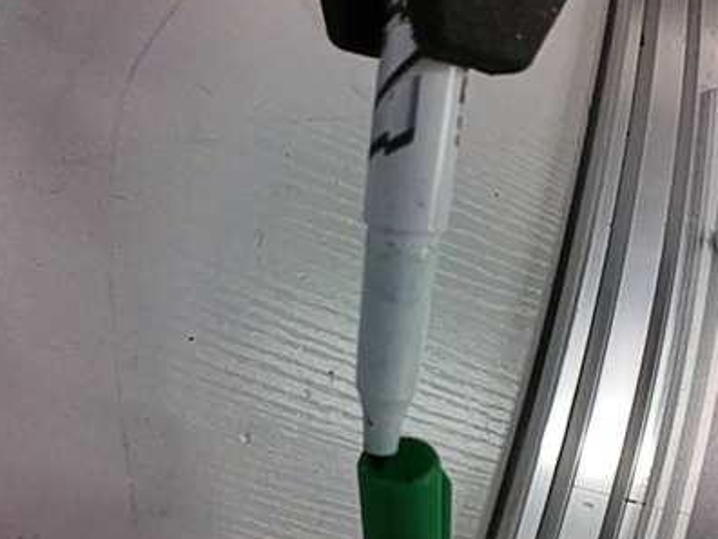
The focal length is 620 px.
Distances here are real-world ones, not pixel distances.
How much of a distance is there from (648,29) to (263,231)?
8.31 inches

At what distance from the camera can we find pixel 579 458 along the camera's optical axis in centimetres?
20.9

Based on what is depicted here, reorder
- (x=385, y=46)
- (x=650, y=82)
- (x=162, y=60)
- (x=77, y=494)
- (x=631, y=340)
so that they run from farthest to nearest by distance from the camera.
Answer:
(x=650, y=82) → (x=631, y=340) → (x=162, y=60) → (x=77, y=494) → (x=385, y=46)

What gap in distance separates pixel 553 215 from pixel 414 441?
17.6 cm

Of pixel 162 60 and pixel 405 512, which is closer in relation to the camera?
pixel 405 512

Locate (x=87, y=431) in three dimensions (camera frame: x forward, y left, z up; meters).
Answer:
(0.167, 0.081, -0.047)

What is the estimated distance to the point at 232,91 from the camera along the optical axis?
0.198 meters

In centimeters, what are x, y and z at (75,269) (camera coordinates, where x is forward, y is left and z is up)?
(17.3, 8.6, 0.0)

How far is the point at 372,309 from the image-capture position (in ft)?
0.230

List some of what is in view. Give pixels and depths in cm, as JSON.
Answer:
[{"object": "aluminium rail", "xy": [646, 320], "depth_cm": 22.8}, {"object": "white marker", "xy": [407, 193], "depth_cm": 6.5}]

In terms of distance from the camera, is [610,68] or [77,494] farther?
[610,68]

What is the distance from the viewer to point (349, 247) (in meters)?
0.203

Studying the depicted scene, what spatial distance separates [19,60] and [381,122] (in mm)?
167

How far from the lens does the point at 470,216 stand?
221 millimetres

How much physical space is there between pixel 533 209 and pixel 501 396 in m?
0.073

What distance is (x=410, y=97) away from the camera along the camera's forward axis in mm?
62

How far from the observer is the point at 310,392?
191mm

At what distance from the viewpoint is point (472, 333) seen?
213 mm
